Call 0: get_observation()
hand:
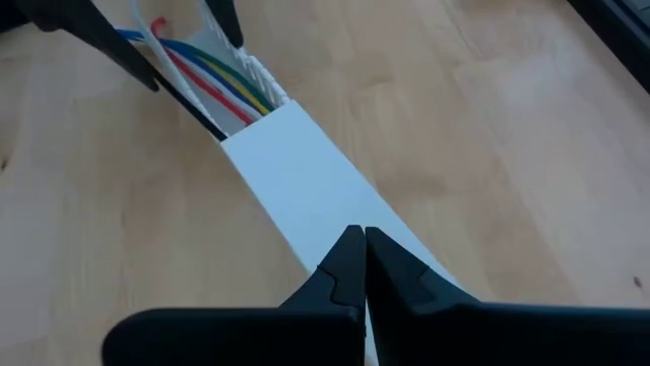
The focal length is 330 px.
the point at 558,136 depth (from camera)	23.3cm
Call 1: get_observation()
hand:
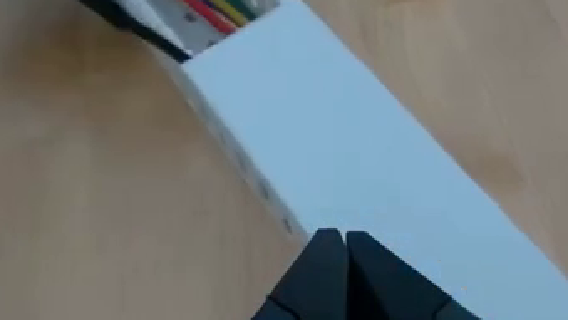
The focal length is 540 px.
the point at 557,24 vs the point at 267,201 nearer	The point at 267,201
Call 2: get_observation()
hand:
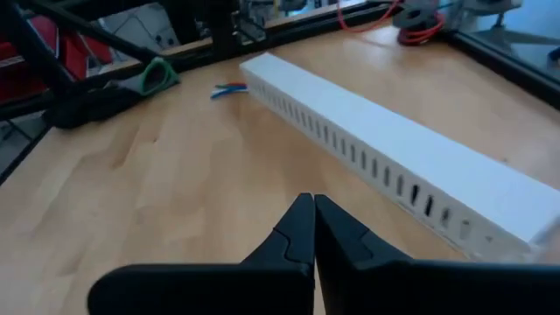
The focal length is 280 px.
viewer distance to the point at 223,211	30.5cm
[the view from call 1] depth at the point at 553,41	24.4cm
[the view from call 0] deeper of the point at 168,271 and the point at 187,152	The point at 187,152
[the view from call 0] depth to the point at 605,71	25.4cm
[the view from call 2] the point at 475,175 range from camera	20.4cm
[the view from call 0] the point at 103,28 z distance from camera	18.2cm
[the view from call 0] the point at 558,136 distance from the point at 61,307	34.6cm
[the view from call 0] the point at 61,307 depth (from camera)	20.1cm
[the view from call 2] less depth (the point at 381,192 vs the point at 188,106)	The point at 381,192
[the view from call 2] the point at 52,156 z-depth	46.5cm
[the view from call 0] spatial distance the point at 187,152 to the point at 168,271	8.6cm
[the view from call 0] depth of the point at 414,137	23.9cm
